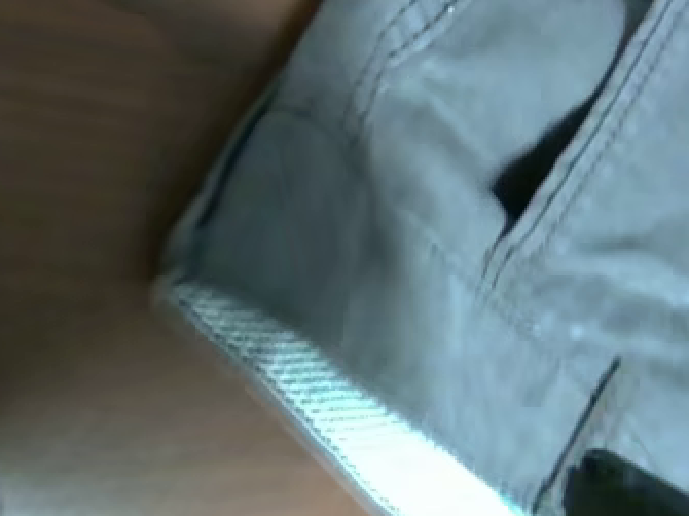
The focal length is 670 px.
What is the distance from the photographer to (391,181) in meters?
0.140

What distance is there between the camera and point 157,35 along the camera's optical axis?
0.116 metres

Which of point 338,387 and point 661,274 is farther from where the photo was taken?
point 661,274

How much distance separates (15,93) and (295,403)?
0.253 feet

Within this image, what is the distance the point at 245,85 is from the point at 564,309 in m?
0.091

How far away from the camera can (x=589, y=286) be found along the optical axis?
0.541ft

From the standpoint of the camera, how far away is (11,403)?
0.103 m

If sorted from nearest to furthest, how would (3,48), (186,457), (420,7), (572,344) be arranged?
(3,48) → (186,457) → (420,7) → (572,344)

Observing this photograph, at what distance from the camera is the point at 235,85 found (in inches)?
4.96

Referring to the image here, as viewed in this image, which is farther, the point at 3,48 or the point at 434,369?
the point at 434,369

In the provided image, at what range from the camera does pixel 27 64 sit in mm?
103

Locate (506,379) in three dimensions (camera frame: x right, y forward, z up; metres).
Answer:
(0.037, 0.156, -0.028)

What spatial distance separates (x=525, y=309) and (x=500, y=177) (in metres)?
0.030

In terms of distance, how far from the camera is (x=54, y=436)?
10.8cm

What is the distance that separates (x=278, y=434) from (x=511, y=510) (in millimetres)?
62

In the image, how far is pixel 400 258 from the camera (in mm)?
140

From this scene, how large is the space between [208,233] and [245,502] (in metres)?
0.054

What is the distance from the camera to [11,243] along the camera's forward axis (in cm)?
10.2

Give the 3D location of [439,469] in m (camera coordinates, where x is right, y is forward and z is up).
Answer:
(0.020, 0.149, -0.046)

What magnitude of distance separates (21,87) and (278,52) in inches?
1.97

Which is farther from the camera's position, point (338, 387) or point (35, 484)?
point (338, 387)

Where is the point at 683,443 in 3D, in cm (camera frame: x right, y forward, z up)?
(9.2, 19.0, -5.0)

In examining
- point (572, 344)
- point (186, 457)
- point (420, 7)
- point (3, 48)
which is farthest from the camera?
point (572, 344)
